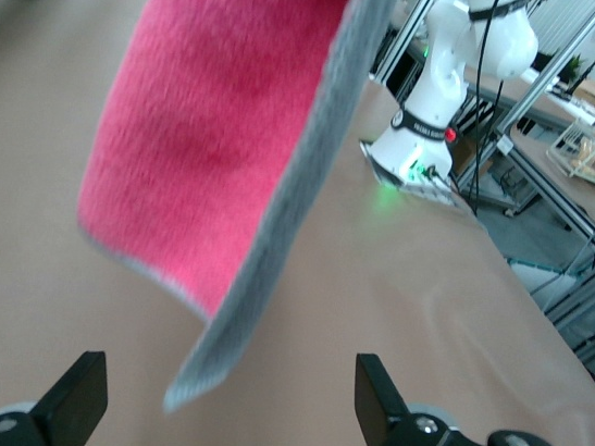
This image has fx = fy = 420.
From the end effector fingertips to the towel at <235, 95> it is 11.6 cm.
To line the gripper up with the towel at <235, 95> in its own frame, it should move 0.1 cm left and 10.9 cm up.
